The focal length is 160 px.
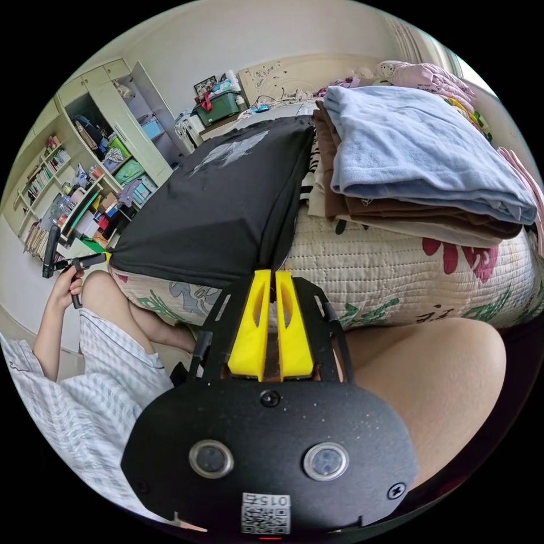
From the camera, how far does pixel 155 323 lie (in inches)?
24.81

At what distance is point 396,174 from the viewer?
0.128 metres

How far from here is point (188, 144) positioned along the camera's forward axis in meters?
1.851

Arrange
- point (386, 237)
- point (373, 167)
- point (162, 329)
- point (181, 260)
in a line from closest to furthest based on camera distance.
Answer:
point (373, 167), point (386, 237), point (181, 260), point (162, 329)

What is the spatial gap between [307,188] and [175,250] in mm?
295

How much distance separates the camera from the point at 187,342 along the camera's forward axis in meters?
0.804

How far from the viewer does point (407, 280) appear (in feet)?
0.693

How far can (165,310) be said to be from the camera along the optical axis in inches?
18.93

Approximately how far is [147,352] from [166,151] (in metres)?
3.818

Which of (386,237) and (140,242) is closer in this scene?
(386,237)

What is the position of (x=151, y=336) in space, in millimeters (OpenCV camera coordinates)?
(-599, 300, 624)

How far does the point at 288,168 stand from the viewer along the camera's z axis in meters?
0.299

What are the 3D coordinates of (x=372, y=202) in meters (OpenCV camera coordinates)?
(0.139, -0.102, 0.179)

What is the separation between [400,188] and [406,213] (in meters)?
0.048

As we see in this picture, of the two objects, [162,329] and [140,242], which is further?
[162,329]

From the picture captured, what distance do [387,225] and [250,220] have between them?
22.6 cm

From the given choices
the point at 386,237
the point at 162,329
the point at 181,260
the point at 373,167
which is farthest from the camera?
the point at 162,329

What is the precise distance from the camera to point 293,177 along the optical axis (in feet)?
0.906

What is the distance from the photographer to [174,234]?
31.5 centimetres

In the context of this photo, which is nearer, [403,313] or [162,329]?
[403,313]

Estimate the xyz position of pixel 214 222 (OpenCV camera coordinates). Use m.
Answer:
(-0.110, -0.104, 0.288)

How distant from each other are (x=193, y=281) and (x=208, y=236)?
90mm

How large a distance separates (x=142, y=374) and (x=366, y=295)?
0.666 metres
